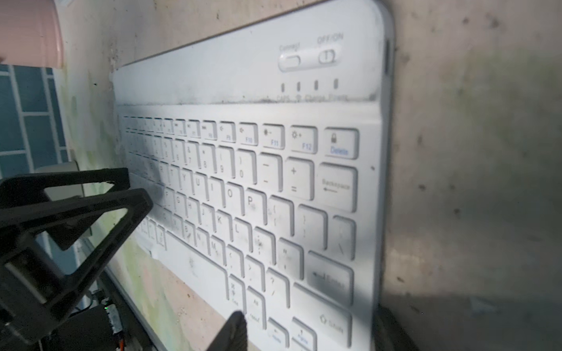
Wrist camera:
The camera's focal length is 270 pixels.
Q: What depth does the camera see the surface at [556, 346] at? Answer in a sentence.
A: In camera coordinates, the surface at [556, 346] has a depth of 6.0cm.
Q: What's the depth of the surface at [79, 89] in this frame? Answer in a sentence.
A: The camera sees the surface at [79, 89] at a depth of 35.6cm.
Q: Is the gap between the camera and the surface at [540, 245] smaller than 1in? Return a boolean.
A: false
